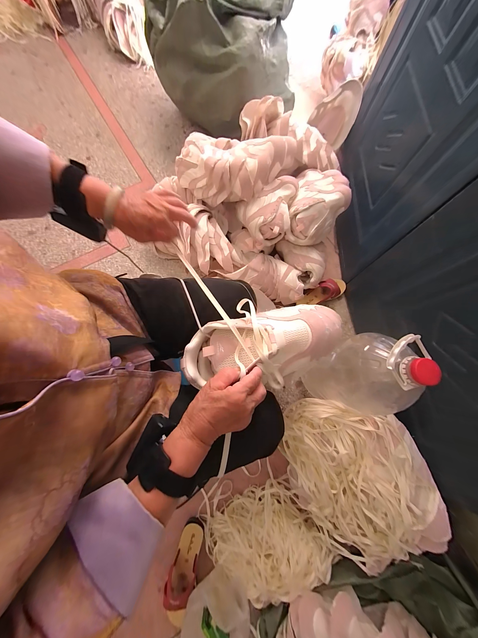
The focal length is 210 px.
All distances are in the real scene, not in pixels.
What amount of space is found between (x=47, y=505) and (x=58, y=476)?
1.8 centimetres

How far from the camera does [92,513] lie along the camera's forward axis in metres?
0.208

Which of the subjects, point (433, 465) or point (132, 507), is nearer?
point (132, 507)

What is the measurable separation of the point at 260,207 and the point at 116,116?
105.4 cm

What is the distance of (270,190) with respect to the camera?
26.67 inches

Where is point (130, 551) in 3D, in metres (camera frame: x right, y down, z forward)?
(-0.101, 0.216, 0.193)

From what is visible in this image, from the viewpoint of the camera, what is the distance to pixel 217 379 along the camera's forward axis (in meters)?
0.281

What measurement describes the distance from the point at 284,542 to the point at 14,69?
2.520 m

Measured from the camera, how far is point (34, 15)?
3.898 ft

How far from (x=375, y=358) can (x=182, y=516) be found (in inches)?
29.31

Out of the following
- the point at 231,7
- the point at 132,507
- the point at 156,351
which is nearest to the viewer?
the point at 132,507

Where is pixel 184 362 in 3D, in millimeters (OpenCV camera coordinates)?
(-89, 72, 342)

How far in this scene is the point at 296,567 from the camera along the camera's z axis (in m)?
0.554

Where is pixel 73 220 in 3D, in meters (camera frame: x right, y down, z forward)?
(-0.255, -0.152, 0.322)

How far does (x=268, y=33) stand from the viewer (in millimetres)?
758

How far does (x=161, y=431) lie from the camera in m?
0.276

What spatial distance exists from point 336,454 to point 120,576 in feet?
1.685

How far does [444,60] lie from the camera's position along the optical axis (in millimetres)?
445

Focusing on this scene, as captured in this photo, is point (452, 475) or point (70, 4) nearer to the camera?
point (452, 475)

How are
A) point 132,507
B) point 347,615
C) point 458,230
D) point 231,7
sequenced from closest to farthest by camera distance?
point 132,507 < point 458,230 < point 347,615 < point 231,7

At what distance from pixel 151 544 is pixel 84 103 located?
1.792 metres

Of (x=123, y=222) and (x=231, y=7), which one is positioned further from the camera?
(x=231, y=7)

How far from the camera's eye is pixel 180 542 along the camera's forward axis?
0.627 meters
